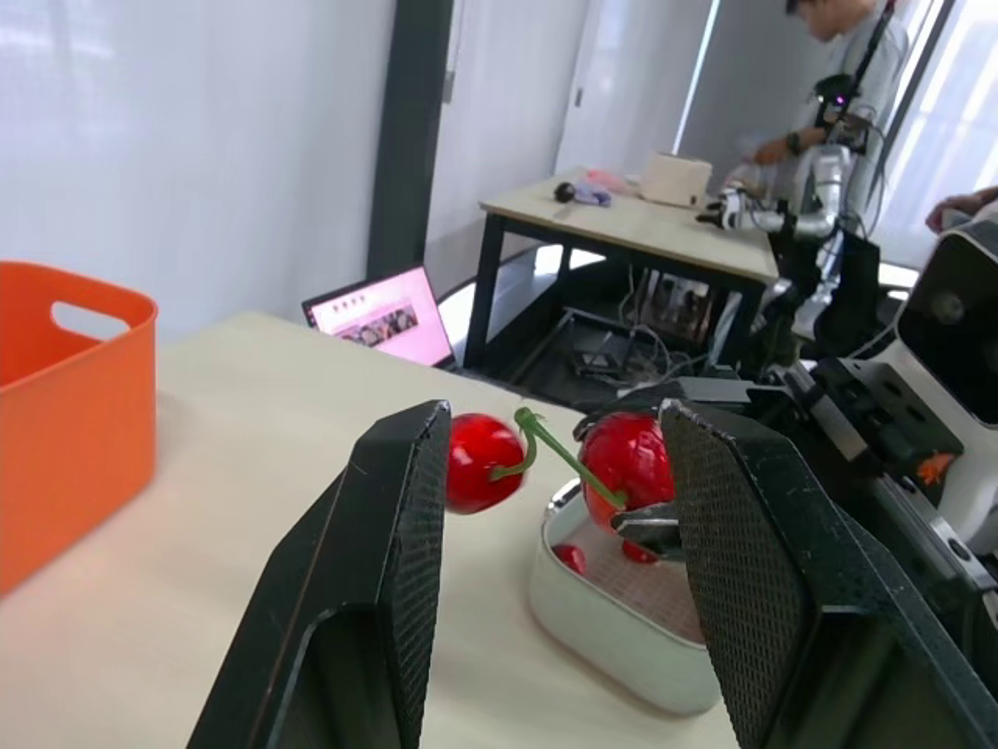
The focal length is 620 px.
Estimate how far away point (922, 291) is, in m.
0.16
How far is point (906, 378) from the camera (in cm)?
17.2
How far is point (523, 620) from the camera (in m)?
0.43
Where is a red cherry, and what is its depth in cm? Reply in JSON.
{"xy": [479, 492], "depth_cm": 13.7}
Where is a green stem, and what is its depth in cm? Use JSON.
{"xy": [527, 420], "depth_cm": 13.5}
